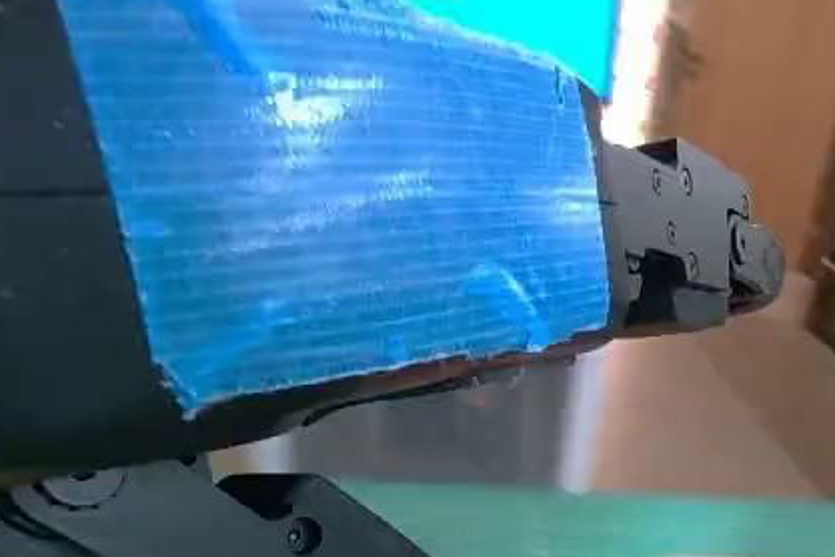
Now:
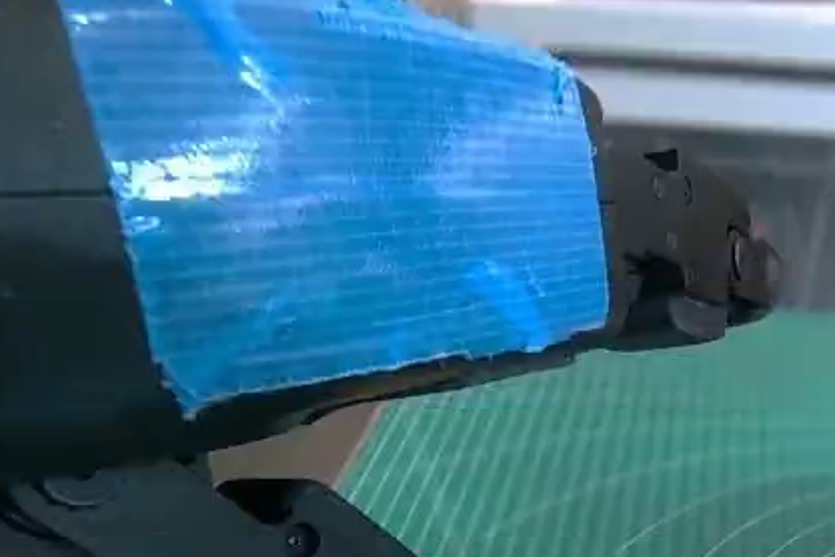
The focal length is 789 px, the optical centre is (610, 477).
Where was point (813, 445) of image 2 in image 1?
out of view
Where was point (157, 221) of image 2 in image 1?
on the gripper
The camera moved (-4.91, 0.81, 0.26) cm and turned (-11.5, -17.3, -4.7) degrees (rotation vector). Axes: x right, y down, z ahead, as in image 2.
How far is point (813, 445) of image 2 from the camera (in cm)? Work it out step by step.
Same point in image 1: out of view, so can't triangulate
Depth by eye ≈ 39.6 cm
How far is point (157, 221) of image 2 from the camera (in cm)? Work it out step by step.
Same point in image 1: it moves with the camera, so can't triangulate
Depth by eye ≈ 5.5 cm
